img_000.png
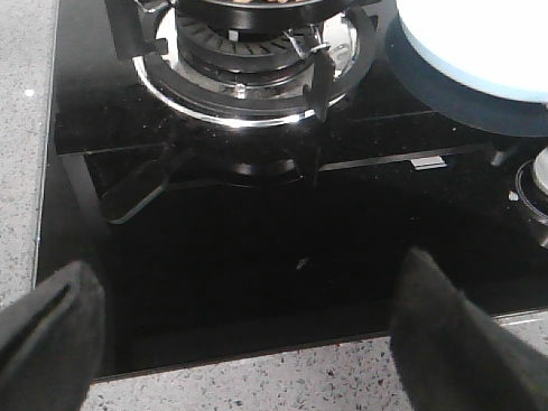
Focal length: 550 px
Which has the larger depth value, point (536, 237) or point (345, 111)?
point (345, 111)
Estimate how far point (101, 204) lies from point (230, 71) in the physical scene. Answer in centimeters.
12.6
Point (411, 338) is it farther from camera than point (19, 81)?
no
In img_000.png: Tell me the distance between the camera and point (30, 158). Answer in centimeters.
35.5
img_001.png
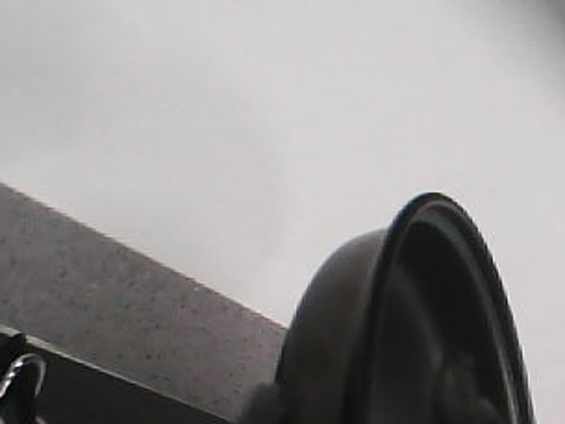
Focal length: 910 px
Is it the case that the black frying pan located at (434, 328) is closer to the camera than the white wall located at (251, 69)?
yes
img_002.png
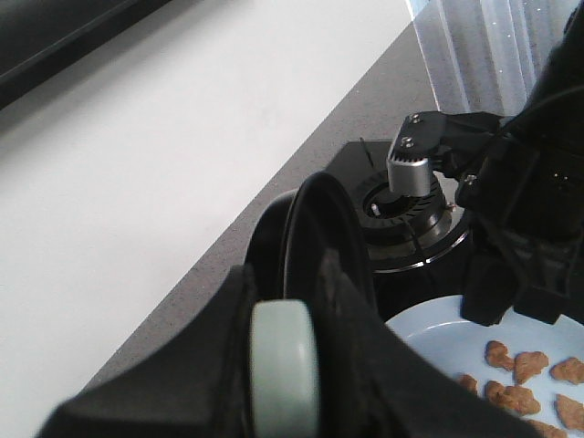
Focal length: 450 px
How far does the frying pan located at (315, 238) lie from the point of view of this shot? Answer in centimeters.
24.1
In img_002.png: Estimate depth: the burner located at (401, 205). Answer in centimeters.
49.9
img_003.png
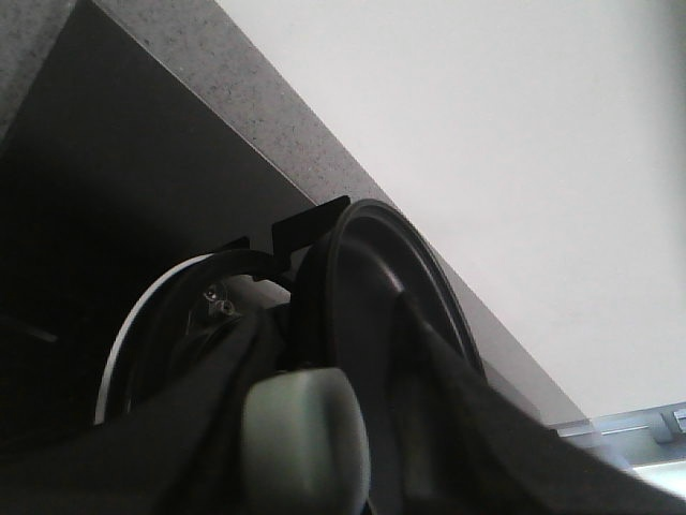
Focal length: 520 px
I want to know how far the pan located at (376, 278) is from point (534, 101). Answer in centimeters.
25.9
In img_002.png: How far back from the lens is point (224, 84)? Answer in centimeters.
65.8
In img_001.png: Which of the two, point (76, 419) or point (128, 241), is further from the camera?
point (128, 241)
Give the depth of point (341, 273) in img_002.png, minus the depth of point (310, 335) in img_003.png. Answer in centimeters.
-3.7
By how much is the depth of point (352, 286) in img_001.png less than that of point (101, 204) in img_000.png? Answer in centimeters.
16.2
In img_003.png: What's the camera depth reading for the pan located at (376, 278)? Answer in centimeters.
25.5
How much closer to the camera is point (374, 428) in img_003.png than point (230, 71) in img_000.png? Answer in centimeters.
15.5
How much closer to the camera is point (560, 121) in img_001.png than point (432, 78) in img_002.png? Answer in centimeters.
27.1
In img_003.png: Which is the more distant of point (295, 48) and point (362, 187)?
point (362, 187)
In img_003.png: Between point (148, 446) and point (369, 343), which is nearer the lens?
point (148, 446)
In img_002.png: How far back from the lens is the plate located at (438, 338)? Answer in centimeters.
33.5
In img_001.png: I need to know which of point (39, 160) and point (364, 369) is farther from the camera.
point (39, 160)
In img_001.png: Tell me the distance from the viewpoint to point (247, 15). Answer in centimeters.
44.1
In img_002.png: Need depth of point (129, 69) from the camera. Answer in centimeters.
55.2
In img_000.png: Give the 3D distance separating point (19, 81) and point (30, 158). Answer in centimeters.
7.9
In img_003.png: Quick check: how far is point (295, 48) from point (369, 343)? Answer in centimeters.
24.8
